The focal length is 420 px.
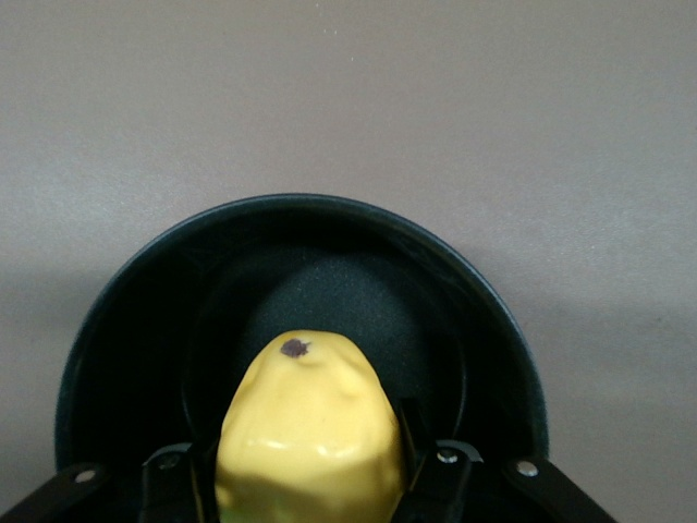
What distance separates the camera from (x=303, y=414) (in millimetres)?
128

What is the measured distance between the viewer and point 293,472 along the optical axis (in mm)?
120

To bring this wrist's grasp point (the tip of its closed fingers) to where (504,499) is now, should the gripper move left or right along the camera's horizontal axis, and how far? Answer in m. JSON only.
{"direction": "right", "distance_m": 0.048}

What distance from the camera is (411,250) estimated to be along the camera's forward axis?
0.170m

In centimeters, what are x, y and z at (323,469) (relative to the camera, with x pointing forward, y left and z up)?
(12.0, 0.8, -5.9)

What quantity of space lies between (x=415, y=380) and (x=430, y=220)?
8.5 cm

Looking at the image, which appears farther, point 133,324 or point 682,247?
point 682,247

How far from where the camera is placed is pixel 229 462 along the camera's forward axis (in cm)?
12.3

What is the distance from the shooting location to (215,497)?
12.1 centimetres

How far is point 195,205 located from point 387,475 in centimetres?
17.2

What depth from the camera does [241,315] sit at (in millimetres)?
227

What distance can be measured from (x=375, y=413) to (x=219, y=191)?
0.502 ft

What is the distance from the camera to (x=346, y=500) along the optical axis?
12.1 centimetres

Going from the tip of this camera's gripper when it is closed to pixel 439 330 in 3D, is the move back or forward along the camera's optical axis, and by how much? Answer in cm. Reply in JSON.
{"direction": "forward", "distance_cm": 5.3}

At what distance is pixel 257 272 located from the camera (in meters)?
0.222

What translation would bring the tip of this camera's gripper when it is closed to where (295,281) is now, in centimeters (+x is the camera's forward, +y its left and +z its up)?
(6.1, 1.9, 5.0)

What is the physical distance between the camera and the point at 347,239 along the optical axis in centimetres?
21.9

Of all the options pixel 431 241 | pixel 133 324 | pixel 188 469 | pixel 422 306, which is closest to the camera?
pixel 188 469

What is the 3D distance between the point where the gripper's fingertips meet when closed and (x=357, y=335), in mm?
65

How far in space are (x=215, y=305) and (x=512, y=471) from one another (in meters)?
0.165

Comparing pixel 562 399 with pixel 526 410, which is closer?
pixel 526 410

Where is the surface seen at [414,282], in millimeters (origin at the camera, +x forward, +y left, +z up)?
(217, -32, -10)

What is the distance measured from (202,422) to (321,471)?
0.422 feet

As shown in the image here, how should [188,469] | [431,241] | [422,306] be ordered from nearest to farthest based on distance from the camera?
[188,469] < [431,241] < [422,306]

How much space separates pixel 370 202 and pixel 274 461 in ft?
0.468

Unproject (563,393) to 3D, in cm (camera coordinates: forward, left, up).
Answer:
(22.2, -11.3, -6.9)

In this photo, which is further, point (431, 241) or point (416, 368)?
point (416, 368)
